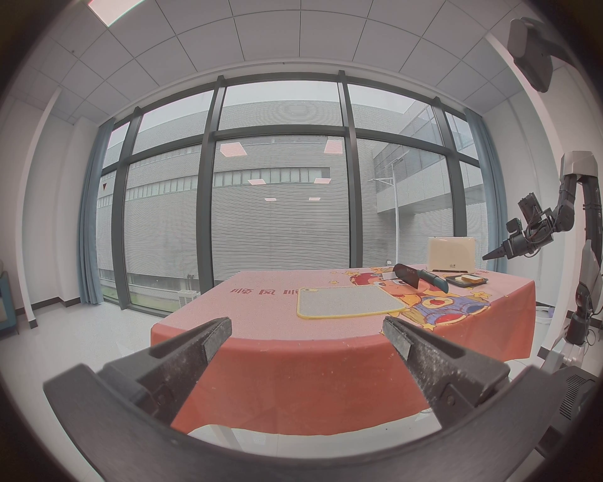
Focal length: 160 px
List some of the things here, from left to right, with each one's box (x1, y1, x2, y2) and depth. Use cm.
- yellow-edged cutting board: [297, 285, 405, 319]; 40.8 cm
- black knife: [383, 263, 448, 293]; 47.7 cm

